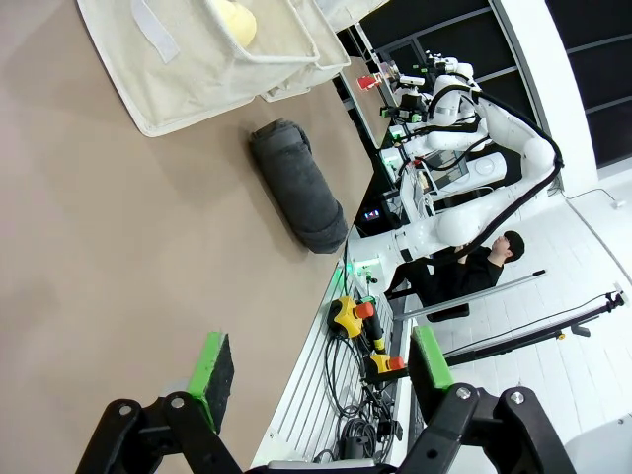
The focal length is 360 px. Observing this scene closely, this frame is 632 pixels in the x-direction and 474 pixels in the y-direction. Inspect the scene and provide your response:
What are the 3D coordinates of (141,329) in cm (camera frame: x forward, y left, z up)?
(26.4, 14.2, -7.1)

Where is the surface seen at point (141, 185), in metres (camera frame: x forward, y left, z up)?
(0.309, 0.164, 0.055)

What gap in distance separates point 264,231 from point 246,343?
0.160 m

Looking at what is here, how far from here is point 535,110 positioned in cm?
366.8

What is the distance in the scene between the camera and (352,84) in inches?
81.37

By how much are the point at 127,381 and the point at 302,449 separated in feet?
1.554

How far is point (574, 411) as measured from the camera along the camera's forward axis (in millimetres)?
1799

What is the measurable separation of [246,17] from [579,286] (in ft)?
11.194

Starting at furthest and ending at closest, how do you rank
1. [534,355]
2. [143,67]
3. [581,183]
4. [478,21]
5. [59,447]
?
[581,183]
[478,21]
[534,355]
[143,67]
[59,447]

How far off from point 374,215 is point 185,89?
9.791ft

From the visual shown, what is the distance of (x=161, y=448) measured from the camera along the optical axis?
97 millimetres

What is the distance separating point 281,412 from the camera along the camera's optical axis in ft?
1.942

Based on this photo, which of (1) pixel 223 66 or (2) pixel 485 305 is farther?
(2) pixel 485 305

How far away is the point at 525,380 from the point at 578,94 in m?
3.452

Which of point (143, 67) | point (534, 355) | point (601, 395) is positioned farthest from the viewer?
point (534, 355)

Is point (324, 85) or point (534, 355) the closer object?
point (324, 85)

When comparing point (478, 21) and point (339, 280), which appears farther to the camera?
point (478, 21)

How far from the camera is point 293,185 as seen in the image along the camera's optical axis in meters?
0.491

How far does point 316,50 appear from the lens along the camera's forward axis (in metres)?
0.494

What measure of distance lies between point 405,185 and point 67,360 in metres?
2.413

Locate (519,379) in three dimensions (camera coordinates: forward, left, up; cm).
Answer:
(227.4, -155.6, -104.0)

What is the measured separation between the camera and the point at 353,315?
862mm

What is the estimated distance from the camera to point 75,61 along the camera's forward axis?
258mm
